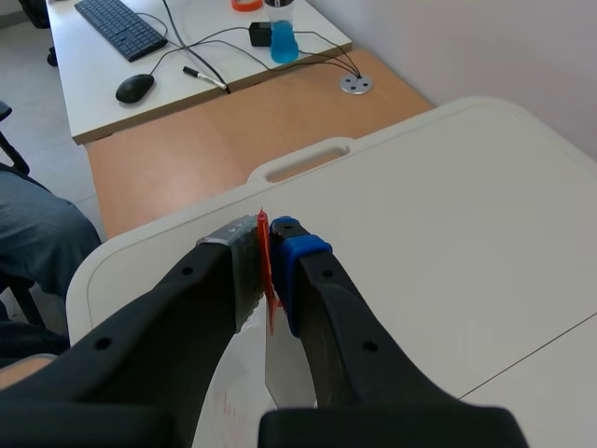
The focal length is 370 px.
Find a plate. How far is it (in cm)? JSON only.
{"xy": [235, 396], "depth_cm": 28.1}
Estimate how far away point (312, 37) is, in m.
0.931
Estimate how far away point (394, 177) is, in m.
0.397
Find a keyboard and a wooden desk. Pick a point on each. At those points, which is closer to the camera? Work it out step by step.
Keyboard: pixel (122, 28), depth ≈ 98.1 cm
Wooden desk: pixel (215, 122), depth ≈ 78.1 cm
Depths: 78.1 < 98.1
Closer: wooden desk
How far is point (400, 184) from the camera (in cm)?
39.1
